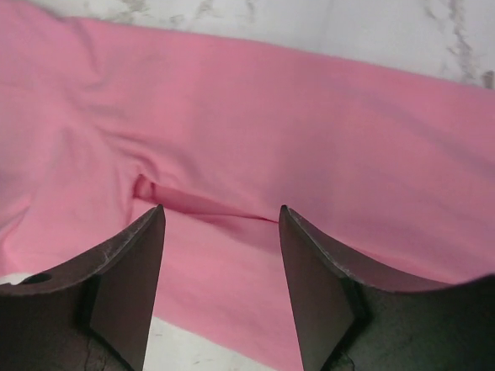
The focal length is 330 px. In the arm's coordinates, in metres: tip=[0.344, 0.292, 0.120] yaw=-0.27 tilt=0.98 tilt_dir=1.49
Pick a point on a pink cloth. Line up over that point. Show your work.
Pink cloth: at (98, 120)
Where the gripper would land: (259, 208)
Error right in the image ≈ -0.139 m
Error up in the image ≈ 0.076 m
Image right, in the arm's axes = (cos(yaw), sin(yaw)) = (cos(-0.27), sin(-0.27)) = (0.964, -0.267)
Image up, in the arm's axes = (-sin(yaw), cos(yaw)) = (0.267, 0.964)
Move = error right · image right + error up · image up = -0.139 · (0.964, -0.267) + 0.076 · (0.267, 0.964) = (-0.114, 0.110) m
New position = tip + move = (0.344, 0.292) + (-0.114, 0.110) = (0.230, 0.402) m
Distance to move = √((-0.114)² + 0.110²) = 0.158 m
Lined up already (within 0.02 m)? 0.158 ≥ 0.02, so no
